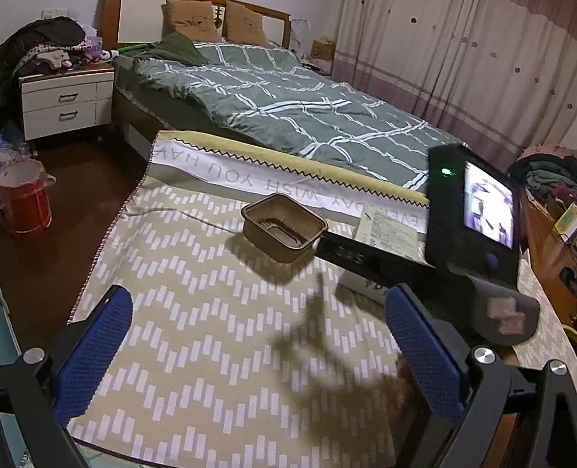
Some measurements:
### What's the difference between how far the spot at pixel [473, 132] is and how far the spot at pixel [99, 367] is from the camera?
Options: 8 ft | 18 ft
8 ft

### I need to know which is nearer the camera, the spot at pixel [336, 64] or the spot at pixel [506, 190].
Options: the spot at pixel [336, 64] | the spot at pixel [506, 190]
the spot at pixel [506, 190]

### What's the z-distance of the spot at pixel [478, 18] from the camera?
Options: 2 ft | 7 ft | 14 ft | 3 ft
7 ft

### Looking at this photo, what's the depth of the spot at pixel [82, 195]?
Options: 4 ft | 2 ft
4 ft

### how far between the spot at pixel [99, 367] and the spot at pixel [336, 64]
Options: 12 ft | 6 ft
12 ft

